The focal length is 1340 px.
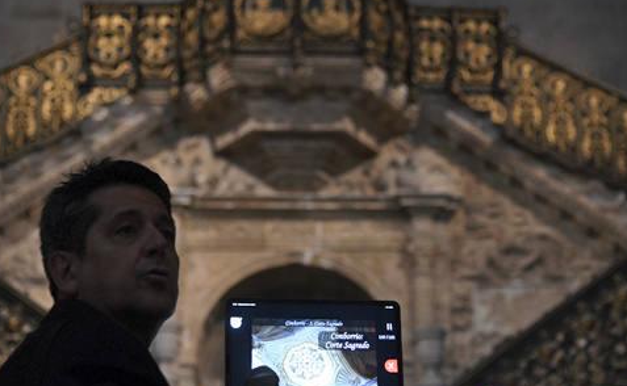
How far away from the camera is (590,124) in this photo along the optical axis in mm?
11390

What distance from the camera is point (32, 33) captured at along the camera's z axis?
12723mm

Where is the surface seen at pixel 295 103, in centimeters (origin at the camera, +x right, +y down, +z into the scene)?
(-14, -71, 1050)

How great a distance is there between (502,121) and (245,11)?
2338 millimetres

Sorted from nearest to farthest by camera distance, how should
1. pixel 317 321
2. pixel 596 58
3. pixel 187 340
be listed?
pixel 317 321, pixel 187 340, pixel 596 58

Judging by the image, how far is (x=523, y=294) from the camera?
10.6 meters

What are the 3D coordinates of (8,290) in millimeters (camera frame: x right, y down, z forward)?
(-1820, 584, 8010)

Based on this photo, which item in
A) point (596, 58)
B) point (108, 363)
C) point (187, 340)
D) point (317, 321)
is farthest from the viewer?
point (596, 58)

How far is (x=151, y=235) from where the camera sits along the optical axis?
8.71 ft

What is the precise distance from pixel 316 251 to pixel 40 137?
2476 mm

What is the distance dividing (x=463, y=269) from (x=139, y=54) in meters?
3.22

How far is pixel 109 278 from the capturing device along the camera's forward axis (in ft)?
8.56

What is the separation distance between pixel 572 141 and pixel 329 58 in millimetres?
2344

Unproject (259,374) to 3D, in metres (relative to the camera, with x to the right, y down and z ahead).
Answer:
(-0.11, 0.36, 2.65)

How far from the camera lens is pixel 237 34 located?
10.4 metres

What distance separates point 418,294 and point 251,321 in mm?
7520

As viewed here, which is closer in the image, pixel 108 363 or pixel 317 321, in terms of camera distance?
pixel 108 363

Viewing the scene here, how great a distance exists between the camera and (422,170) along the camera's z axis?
10779 millimetres

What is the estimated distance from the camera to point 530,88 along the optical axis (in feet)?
37.5

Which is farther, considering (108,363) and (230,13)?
(230,13)

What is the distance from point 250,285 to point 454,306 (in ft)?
5.75

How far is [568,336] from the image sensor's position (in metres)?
8.36
